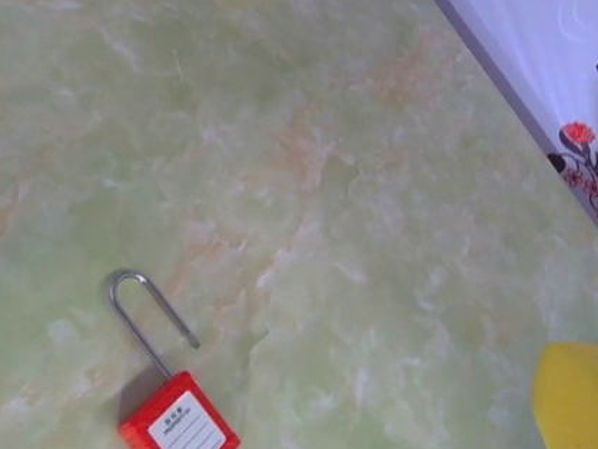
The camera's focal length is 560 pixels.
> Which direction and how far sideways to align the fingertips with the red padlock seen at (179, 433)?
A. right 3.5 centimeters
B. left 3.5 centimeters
B
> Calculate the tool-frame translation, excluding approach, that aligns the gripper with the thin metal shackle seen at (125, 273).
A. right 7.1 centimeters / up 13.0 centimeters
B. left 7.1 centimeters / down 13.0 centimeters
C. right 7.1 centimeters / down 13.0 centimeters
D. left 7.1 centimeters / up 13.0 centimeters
B
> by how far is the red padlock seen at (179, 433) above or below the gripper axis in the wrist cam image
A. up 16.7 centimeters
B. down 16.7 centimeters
B
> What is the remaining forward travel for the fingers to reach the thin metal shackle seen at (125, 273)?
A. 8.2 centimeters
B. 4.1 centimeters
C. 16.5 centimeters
C
